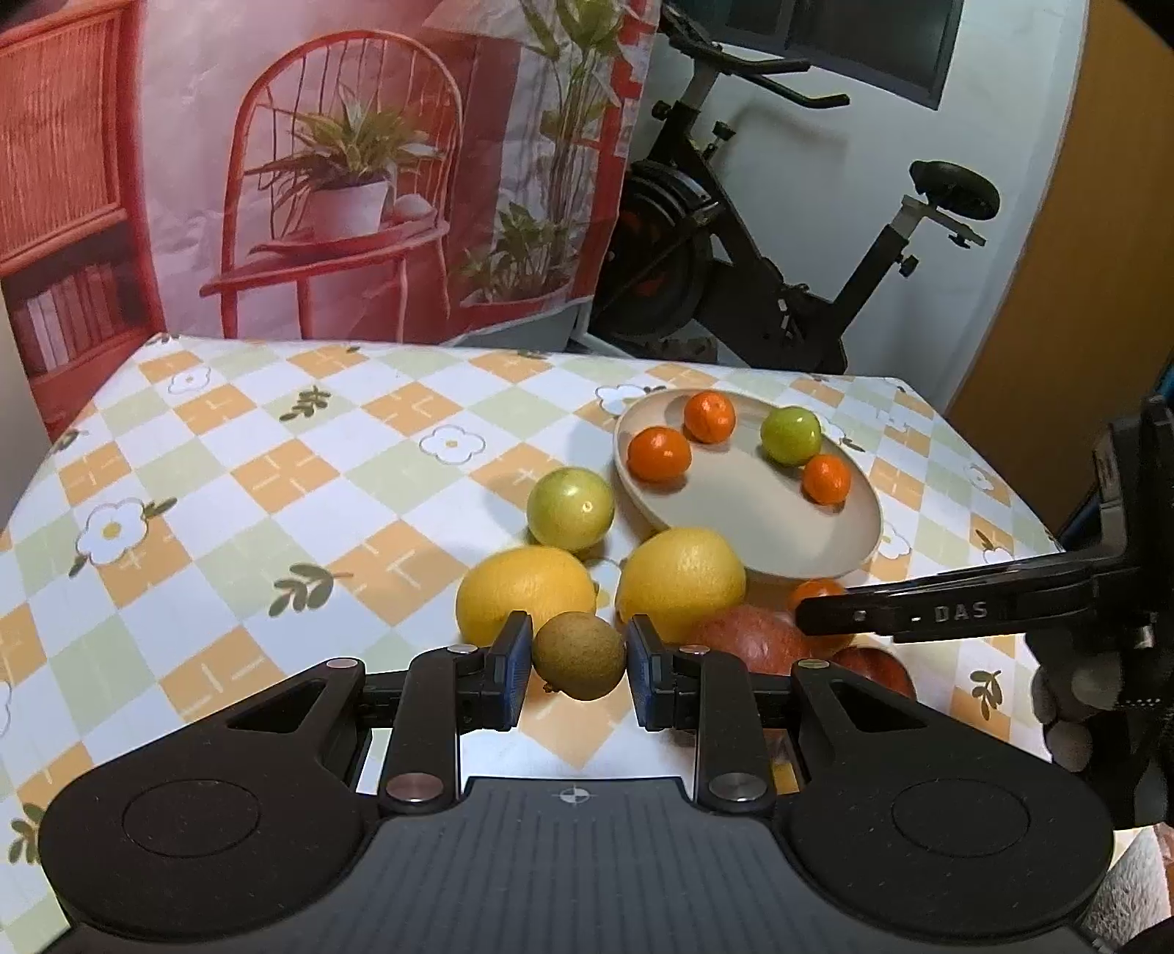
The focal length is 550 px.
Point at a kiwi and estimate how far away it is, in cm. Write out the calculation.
Pixel: (580, 657)
Opposite edges: (563, 691), (595, 615)
Size in pixels = √((595 − 563)² + (691 − 615)²) = 82 px
Actual size ≈ 2.2 cm
Distance = focal length × actual size / size in pixels = 550 × 2.2 / 82 = 14.8 cm
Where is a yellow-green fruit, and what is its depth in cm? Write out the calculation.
Pixel: (544, 581)
Opposite edges: (455, 610), (586, 571)
Size in pixels = √((586 − 455)² + (610 − 571)²) = 137 px
Actual size ≈ 6.0 cm
Distance = focal length × actual size / size in pixels = 550 × 6.0 / 137 = 24.1 cm
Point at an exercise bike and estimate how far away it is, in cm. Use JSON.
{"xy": [662, 279], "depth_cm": 134.0}
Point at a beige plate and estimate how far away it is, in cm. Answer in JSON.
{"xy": [735, 492], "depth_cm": 37.3}
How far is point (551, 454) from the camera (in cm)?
37.8
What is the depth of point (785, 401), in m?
0.50
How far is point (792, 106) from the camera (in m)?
1.13
